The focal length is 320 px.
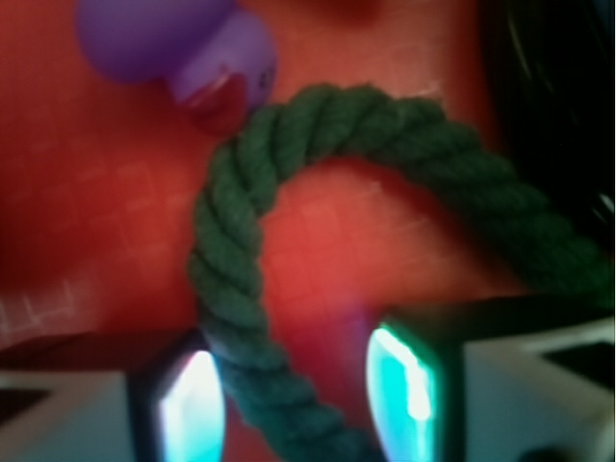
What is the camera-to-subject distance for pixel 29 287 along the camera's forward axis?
0.199 feet

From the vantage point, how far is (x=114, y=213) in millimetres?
61

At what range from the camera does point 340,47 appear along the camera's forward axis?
0.061m

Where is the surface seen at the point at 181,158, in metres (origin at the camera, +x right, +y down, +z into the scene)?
(-0.021, -0.015, 0.060)

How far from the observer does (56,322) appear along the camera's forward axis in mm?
61

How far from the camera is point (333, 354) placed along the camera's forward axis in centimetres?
6.4

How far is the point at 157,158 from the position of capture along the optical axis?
6.0cm

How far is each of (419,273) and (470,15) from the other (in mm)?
55

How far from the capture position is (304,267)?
0.208 ft

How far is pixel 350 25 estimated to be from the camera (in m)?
0.061

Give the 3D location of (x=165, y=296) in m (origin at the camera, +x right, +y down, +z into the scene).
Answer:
(-0.025, 0.012, 0.062)

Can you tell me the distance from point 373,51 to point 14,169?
0.249ft

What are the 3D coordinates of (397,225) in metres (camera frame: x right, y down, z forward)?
(0.021, -0.002, 0.064)

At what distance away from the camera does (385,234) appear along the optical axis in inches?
2.50

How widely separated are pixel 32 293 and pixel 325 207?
0.062 meters

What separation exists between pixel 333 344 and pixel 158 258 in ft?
0.127

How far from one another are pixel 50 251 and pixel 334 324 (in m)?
0.059

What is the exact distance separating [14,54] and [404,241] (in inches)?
3.53
